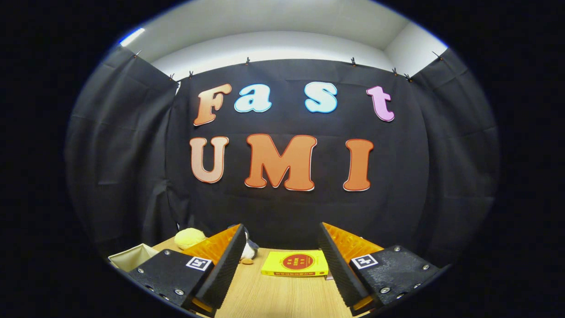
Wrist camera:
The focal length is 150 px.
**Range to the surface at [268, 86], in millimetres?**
848 mm

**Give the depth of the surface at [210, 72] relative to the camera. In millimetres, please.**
963 mm

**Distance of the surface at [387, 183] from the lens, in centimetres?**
68.3 cm

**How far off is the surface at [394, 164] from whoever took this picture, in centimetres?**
68.8 cm

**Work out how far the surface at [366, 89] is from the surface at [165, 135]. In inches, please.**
59.5 in

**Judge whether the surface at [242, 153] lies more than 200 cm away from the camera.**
Nope

